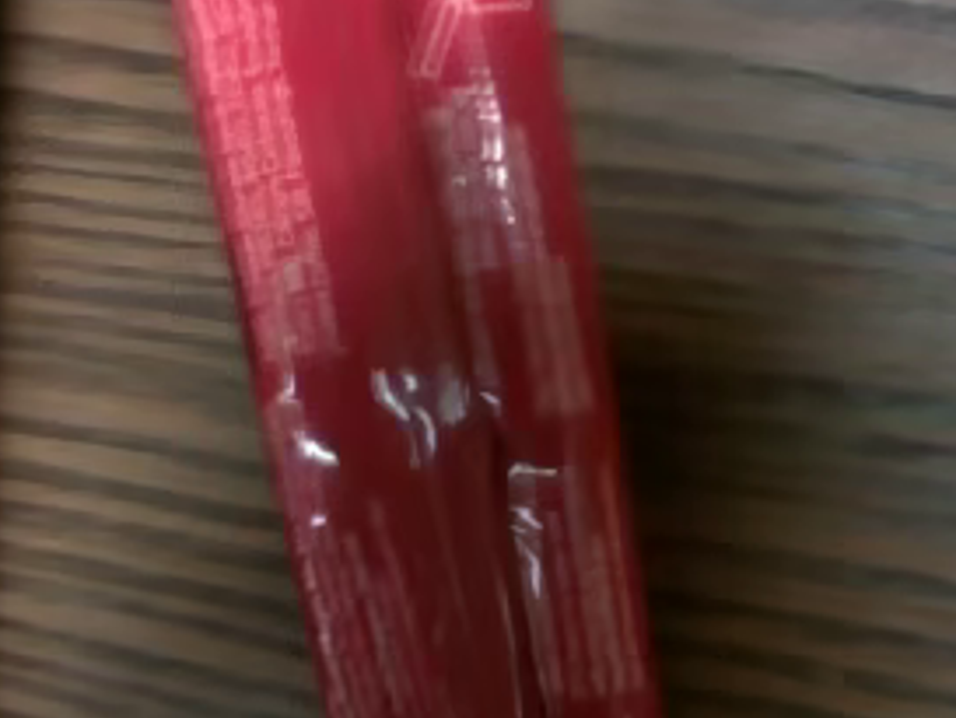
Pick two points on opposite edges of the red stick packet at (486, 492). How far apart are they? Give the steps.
True span ≈ 2.7 cm
Opposite edges: (287, 536), (619, 464)
Span in pixels = √((619 - 287)² + (536 - 464)²) = 340 px
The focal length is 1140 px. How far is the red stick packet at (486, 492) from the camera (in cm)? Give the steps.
Depth = focal length × true span / span in pixels = 1140 × 2.7 / 340 = 9.1 cm
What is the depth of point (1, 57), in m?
0.10
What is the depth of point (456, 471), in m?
0.09
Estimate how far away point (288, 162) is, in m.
0.09
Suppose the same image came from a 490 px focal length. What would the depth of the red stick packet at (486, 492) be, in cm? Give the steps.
Depth = focal length × true span / span in pixels = 490 × 2.7 / 340 = 3.9 cm
